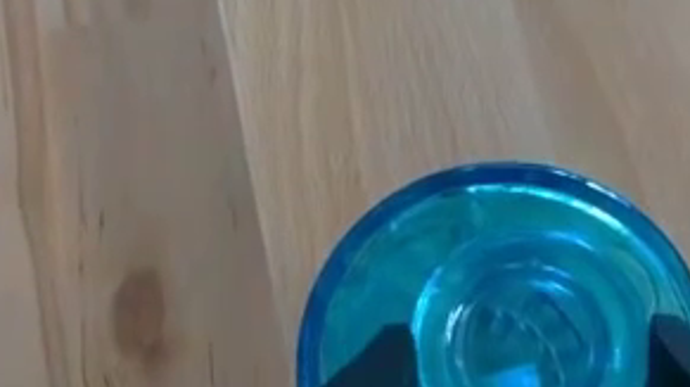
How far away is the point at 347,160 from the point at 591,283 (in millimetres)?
115

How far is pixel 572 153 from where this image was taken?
21.5cm

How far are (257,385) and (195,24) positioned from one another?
0.421 ft

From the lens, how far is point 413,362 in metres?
0.092

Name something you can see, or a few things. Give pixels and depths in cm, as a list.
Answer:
- cyan vase (499, 369): 10.8 cm

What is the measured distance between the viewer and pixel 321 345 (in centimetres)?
12.0

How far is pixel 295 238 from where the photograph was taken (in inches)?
8.35

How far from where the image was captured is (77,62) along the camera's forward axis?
28.3 cm

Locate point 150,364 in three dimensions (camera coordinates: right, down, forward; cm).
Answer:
(-6.0, 5.3, 24.9)

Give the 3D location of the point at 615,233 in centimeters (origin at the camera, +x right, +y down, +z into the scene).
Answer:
(4.2, 0.6, 11.6)

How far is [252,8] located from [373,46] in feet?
0.122

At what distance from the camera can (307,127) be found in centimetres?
22.2

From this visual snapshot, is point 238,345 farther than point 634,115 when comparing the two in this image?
Yes

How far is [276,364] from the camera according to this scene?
9.69 inches

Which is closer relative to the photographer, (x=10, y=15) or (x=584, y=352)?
(x=584, y=352)

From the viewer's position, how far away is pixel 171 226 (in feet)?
0.861

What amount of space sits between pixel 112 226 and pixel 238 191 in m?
0.042

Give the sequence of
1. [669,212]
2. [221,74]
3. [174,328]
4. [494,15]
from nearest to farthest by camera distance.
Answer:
1. [669,212]
2. [494,15]
3. [174,328]
4. [221,74]
